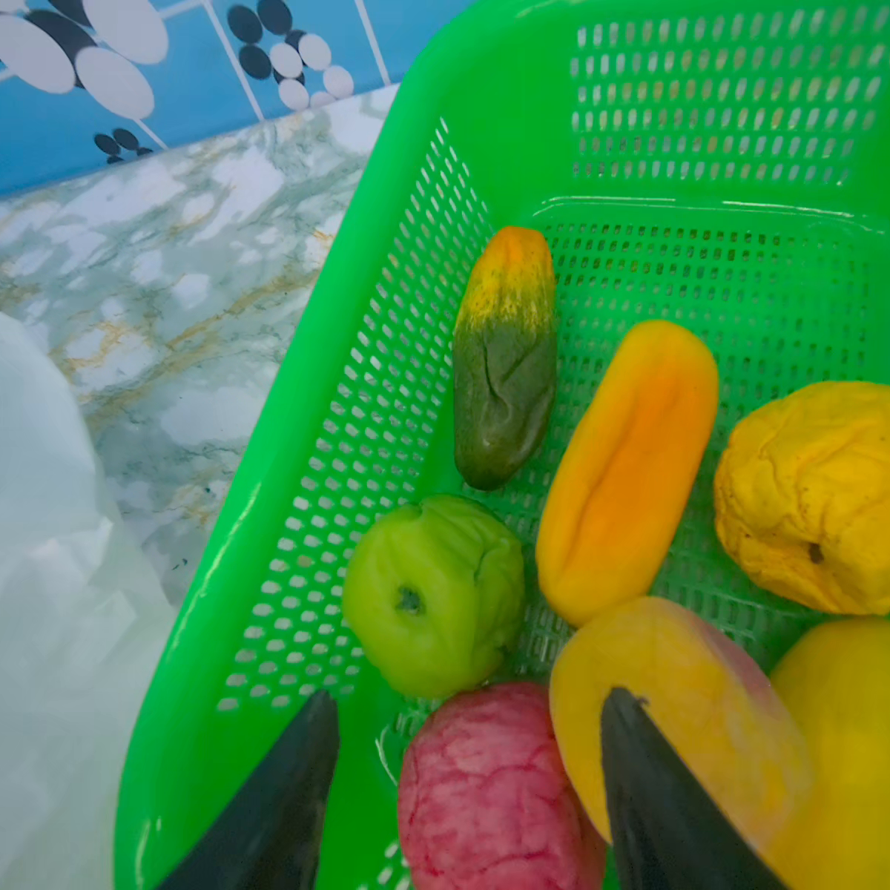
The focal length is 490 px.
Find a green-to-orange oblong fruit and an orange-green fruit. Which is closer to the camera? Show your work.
Green-to-orange oblong fruit: pixel (503, 347), depth ≈ 21.9 cm
Orange-green fruit: pixel (839, 471), depth ≈ 15.2 cm
Compare the depths: 15.2 < 21.9
Closer: orange-green fruit
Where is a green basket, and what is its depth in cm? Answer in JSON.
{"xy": [834, 183], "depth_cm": 24.1}
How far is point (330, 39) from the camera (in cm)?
38.4
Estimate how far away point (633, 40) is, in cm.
22.6
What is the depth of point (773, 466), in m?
0.16
